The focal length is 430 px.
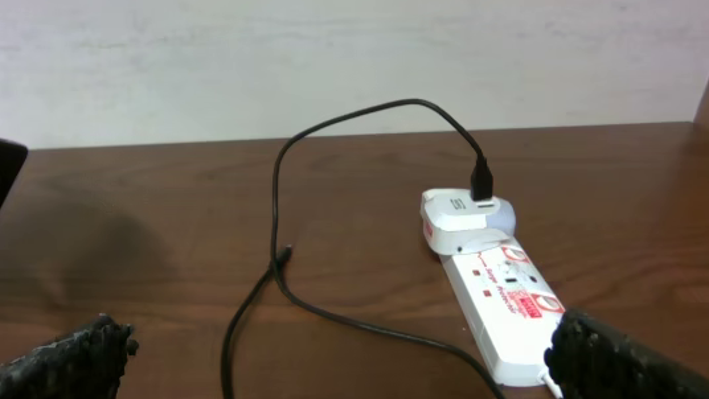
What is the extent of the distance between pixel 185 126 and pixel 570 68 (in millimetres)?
546

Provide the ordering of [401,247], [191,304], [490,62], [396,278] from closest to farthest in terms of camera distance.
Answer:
[191,304], [396,278], [401,247], [490,62]

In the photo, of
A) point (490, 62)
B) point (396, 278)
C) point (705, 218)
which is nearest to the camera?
point (396, 278)

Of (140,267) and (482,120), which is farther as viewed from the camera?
(482,120)

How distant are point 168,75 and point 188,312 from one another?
361 millimetres

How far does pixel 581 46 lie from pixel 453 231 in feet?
1.362

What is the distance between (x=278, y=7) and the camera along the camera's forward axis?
20.89 inches

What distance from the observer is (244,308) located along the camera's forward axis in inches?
13.14

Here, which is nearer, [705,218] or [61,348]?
[61,348]

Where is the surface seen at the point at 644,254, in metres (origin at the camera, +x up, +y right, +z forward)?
(-0.049, 0.260, 0.398)

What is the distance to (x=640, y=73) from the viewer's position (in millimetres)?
625

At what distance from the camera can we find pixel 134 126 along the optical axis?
0.589 meters

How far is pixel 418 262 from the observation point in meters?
0.386

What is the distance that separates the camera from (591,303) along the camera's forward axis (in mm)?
345

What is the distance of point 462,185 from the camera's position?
50.4 centimetres

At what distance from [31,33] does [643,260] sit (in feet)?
2.370

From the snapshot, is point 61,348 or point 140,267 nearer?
point 61,348

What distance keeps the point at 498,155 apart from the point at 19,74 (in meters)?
0.640

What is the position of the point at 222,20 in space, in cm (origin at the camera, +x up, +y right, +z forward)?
(22.6, -16.6, 53.2)

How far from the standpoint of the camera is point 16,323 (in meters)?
0.319

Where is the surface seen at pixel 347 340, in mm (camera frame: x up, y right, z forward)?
(-102, -6, 311)

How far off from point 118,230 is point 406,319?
0.304 metres

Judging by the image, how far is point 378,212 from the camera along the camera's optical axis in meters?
0.457
